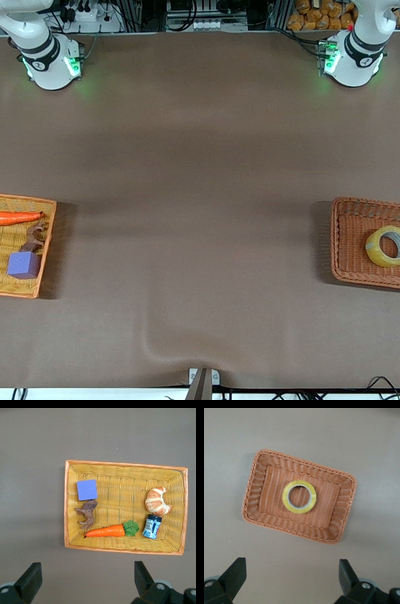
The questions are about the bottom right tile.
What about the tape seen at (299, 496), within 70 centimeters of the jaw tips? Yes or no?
yes
